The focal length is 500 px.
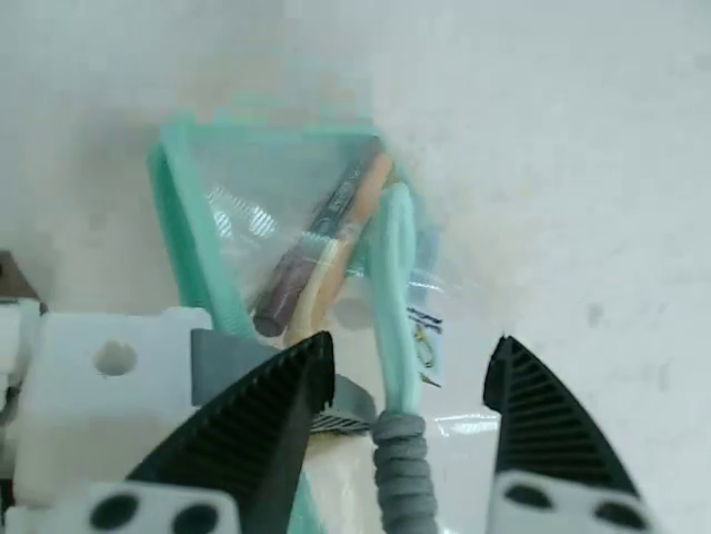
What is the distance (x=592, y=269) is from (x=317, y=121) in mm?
190

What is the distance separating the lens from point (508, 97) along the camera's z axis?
309mm

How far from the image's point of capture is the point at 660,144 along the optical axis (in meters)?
0.316

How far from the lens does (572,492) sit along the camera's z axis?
0.259 ft

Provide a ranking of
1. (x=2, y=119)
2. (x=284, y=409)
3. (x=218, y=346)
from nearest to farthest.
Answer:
1. (x=284, y=409)
2. (x=218, y=346)
3. (x=2, y=119)

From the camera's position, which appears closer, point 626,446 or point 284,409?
point 284,409

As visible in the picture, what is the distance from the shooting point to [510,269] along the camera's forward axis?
0.999 ft

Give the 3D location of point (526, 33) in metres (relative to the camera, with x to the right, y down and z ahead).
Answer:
(0.098, -0.144, 0.311)

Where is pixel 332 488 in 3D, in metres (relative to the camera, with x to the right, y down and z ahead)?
(-0.020, 0.127, 0.289)

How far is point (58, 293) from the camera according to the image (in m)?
0.279

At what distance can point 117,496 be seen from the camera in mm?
72

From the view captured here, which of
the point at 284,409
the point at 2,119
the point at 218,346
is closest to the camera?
the point at 284,409

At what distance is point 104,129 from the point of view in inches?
11.12

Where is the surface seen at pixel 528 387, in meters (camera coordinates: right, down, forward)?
(0.036, 0.027, 0.111)

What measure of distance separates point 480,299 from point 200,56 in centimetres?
21.7

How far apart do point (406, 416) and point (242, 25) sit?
251 mm

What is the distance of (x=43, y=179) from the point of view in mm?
279

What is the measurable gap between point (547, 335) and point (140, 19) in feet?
0.989

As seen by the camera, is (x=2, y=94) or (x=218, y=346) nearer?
(x=218, y=346)

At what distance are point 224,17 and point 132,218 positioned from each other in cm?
12.8

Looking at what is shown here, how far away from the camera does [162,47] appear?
0.943ft

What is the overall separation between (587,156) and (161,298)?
268 millimetres

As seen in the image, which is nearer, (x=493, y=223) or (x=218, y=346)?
(x=218, y=346)
